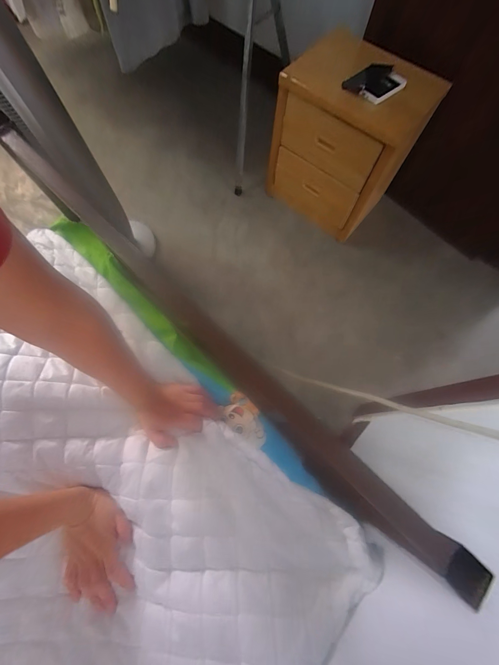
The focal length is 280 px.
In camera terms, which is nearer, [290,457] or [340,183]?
[290,457]

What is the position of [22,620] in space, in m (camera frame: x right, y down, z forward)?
(-0.333, 0.423, 0.407)

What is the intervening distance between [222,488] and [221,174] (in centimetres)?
145.0

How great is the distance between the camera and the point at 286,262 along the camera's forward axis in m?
1.278

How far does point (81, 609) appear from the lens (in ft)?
1.349

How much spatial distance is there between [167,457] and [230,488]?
0.117m

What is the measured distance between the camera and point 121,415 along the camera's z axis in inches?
19.51

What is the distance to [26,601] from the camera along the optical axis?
0.414m

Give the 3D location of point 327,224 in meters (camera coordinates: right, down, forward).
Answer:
(0.345, -0.480, 1.231)

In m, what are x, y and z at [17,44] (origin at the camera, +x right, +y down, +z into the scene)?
(-0.484, -0.602, 0.578)

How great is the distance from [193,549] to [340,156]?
117.4 centimetres

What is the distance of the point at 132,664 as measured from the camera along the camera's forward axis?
14.76 inches

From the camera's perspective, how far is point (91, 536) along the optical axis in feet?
1.412

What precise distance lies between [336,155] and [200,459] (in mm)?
1069

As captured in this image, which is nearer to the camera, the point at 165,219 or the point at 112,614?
the point at 112,614

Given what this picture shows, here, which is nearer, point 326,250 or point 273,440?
point 273,440

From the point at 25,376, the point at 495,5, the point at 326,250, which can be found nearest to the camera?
the point at 25,376

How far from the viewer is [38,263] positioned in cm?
28.2

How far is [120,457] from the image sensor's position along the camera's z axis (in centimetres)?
46.8

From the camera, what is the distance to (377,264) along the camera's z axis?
121.5cm

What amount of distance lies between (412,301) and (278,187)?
0.777 metres

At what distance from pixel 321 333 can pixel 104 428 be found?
0.978 meters

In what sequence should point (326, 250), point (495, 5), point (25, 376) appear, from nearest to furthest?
point (25, 376) → point (495, 5) → point (326, 250)
